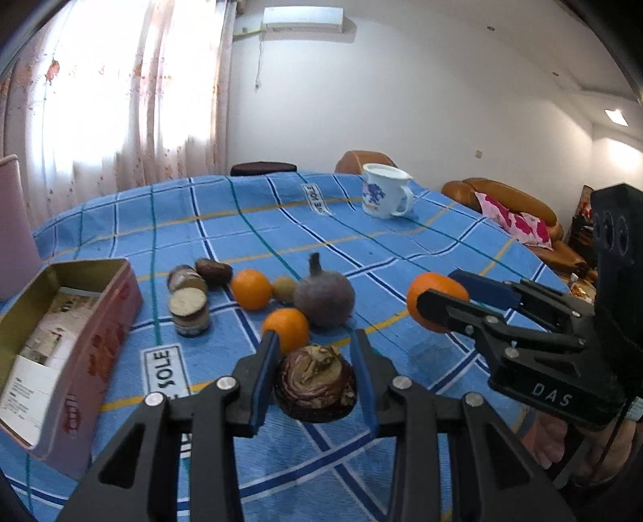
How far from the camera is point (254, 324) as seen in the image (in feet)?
0.662

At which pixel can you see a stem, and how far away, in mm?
(315, 265), 195 mm

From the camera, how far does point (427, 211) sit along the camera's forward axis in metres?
0.471

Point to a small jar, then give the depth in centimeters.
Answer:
(191, 309), 17.2 centimeters

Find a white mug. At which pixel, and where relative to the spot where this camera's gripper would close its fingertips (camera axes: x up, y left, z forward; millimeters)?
(384,197), offset (187, -137, 322)

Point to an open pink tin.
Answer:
(60, 345)

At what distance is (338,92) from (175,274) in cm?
258.8

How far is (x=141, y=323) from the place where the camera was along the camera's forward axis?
18.2 centimetres

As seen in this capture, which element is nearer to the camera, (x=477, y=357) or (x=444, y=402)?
(x=444, y=402)

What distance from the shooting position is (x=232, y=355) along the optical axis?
17.1 centimetres

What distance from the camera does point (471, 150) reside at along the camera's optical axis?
85.59 inches

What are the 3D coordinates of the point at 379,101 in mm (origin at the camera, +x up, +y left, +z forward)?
(1784, -665, 2010)

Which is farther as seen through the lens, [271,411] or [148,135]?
[148,135]

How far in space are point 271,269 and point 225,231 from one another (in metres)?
0.133

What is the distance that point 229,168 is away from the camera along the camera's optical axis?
7.690ft

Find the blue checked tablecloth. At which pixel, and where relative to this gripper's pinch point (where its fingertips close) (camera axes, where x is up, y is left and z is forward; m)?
(362,249), offset (0.070, -0.066, 0.203)

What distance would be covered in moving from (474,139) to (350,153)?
6.096ft

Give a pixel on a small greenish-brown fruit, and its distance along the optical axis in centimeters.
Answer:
(284, 289), 22.2 centimeters

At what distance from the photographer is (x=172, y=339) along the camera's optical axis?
17.4cm

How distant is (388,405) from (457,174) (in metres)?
3.078

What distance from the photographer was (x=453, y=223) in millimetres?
416

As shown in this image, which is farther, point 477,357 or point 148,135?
point 148,135

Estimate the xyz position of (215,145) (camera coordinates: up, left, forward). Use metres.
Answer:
(1.226, 0.935, 1.955)
